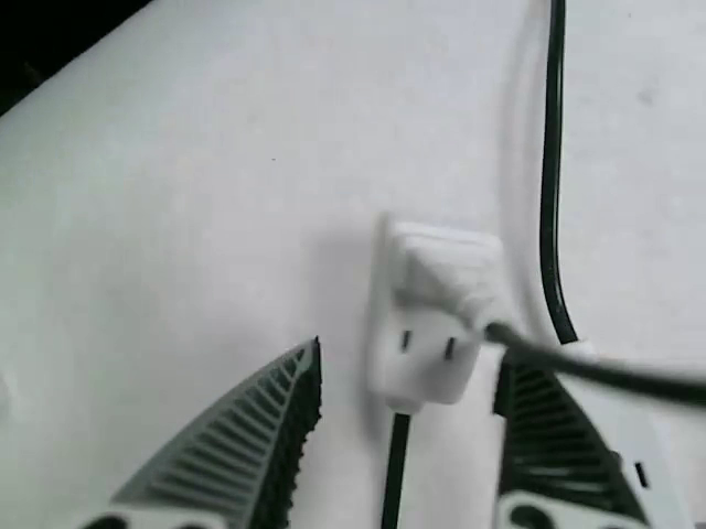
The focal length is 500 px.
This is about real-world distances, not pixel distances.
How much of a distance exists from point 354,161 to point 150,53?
0.106m

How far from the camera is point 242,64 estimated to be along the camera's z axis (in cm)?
20.0

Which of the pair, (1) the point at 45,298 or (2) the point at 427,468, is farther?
(1) the point at 45,298

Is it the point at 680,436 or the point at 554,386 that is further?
the point at 680,436

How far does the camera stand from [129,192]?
20.8 centimetres

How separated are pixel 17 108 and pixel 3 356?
0.372 ft

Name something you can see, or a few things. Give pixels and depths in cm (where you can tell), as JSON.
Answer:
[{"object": "white plug", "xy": [447, 270]}, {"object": "white outlet socket", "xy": [425, 353], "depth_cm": 12.8}]

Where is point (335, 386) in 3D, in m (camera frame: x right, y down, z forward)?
(-0.006, 0.043, 0.176)

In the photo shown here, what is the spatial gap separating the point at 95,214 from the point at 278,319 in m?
0.095

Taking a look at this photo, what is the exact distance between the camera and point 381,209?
179mm

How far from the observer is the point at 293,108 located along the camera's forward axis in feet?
0.630

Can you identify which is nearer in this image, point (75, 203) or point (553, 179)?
point (553, 179)

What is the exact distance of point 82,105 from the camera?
0.220 m

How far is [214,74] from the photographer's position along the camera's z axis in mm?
203

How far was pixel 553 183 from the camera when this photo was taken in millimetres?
164

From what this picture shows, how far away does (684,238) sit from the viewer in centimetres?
15.3

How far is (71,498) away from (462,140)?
0.205 metres

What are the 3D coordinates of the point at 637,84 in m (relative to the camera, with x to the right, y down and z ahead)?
(0.091, -0.058, 0.161)
